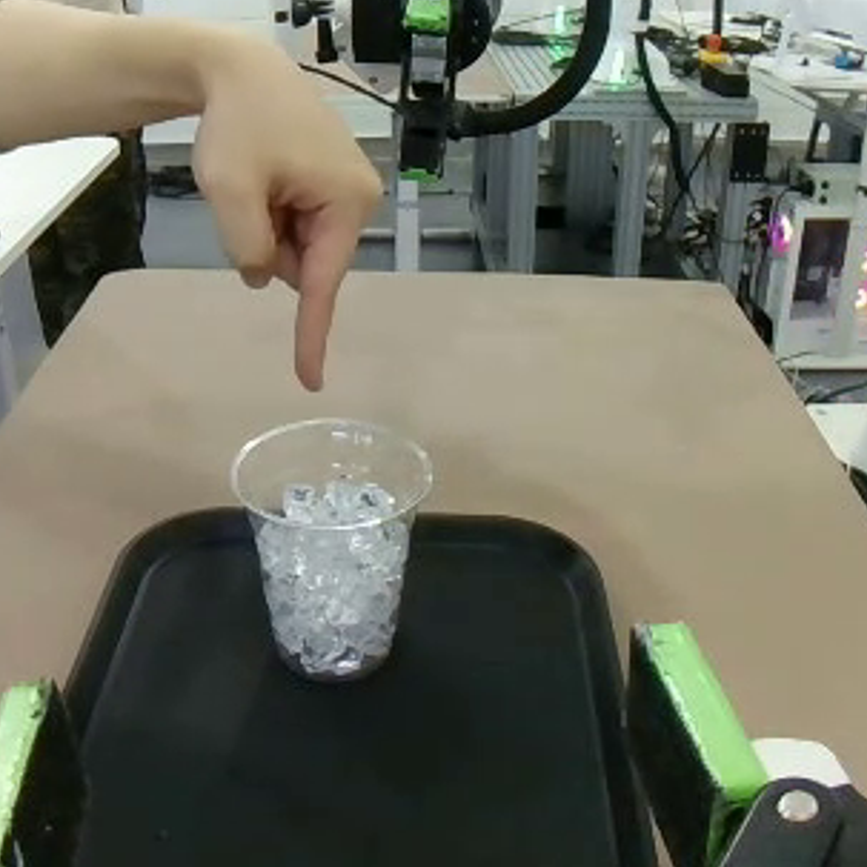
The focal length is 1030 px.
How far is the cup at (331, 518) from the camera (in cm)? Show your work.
True span ≈ 12.8 cm
Endpoints: (331, 419), (331, 679)
Span in the image = 679 - 419 = 260 px
Depth = focal length · true span / span in the image = 1030 · 12.8 / 260 = 50.7 cm
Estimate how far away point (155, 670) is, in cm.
50.0
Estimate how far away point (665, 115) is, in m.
2.265
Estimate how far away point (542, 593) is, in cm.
55.6
